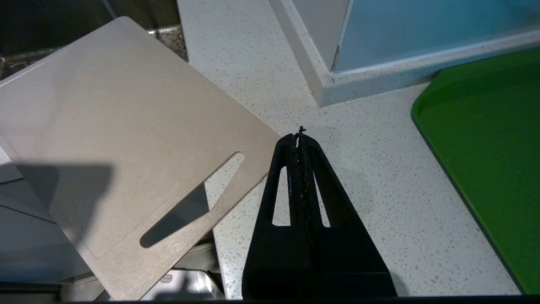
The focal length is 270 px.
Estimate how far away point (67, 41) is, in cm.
70.1
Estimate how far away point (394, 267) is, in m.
0.275
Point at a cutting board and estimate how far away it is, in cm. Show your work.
Position in the image: (122, 128)
Opposite edges: (48, 210), (194, 69)
Size in the image = √((194 - 48)² + (210 - 69)²) = 203 px
Physical size ≈ 24.8 cm
Depth = focal length · physical size / size in the image = 270 · 24.8 / 203 = 33.0 cm
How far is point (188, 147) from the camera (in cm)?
33.7
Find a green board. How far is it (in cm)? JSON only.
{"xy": [477, 107], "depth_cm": 36.8}
